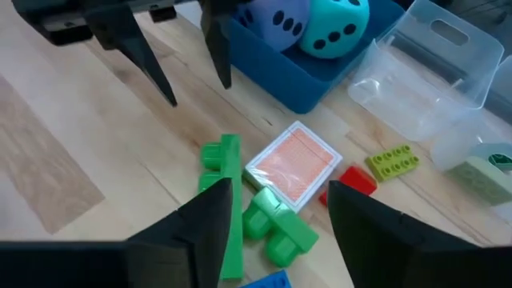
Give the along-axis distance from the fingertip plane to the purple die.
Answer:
Approx. 0.240 m.
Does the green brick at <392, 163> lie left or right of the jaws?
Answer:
Easy: right.
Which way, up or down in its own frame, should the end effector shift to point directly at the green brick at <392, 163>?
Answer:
You'd move down.
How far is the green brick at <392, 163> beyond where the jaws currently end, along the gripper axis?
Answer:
It's 0.187 m.
